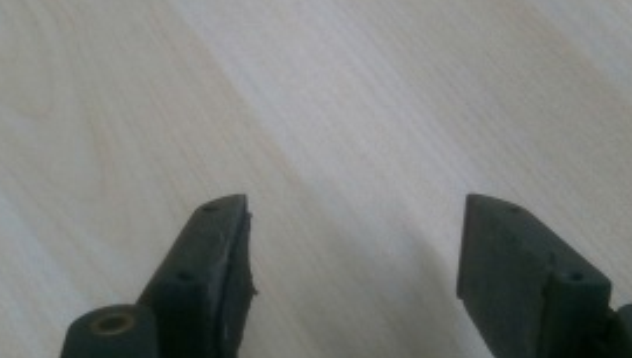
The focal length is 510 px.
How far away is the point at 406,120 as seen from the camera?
139 mm

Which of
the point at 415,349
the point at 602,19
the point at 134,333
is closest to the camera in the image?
the point at 134,333

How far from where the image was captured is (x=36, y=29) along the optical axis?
0.156 meters

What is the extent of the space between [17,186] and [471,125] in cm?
12.6

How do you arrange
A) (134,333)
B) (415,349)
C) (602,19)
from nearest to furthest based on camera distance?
(134,333)
(415,349)
(602,19)

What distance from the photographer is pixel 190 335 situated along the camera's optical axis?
6.9 cm

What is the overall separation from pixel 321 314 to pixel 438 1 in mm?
95

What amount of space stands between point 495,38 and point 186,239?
0.107 metres

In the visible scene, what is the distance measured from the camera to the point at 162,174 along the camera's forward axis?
13.9cm

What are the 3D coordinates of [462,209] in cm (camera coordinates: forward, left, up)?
(13.1, -3.8, -0.8)

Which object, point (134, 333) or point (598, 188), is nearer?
point (134, 333)

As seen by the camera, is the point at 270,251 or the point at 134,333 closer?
the point at 134,333

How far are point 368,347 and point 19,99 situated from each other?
12.2 cm

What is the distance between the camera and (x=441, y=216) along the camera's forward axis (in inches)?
5.16

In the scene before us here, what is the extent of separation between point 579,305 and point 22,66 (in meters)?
0.158

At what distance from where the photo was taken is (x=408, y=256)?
129 mm

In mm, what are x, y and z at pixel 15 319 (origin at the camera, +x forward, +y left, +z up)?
(129, 78, -37)

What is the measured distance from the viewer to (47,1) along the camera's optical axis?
15.9 cm

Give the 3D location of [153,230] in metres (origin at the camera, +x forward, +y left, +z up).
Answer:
(0.134, 0.043, -0.014)

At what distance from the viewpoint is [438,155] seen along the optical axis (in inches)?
5.35

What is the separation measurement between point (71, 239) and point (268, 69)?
0.235 ft

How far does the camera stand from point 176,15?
0.154 metres
